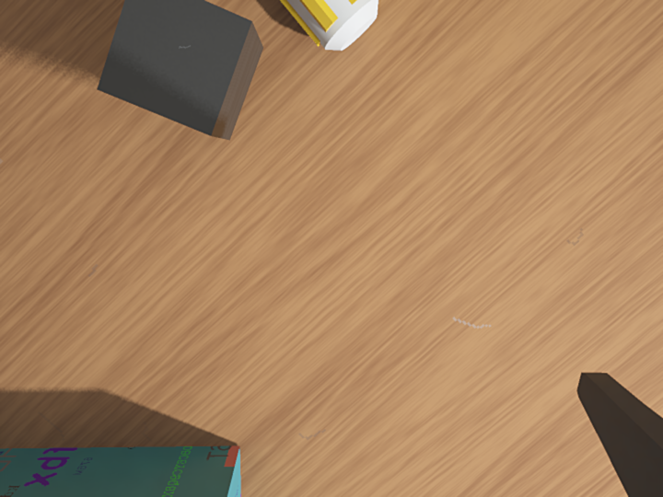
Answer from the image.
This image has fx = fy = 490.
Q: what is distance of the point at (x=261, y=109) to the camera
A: 0.144 m
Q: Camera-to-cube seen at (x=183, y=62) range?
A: 0.115 m
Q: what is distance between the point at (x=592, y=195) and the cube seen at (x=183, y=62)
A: 0.125 m
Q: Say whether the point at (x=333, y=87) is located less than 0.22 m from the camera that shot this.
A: yes
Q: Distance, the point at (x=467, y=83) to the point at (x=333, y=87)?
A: 0.039 m
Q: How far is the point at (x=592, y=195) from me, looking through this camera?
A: 0.153 m
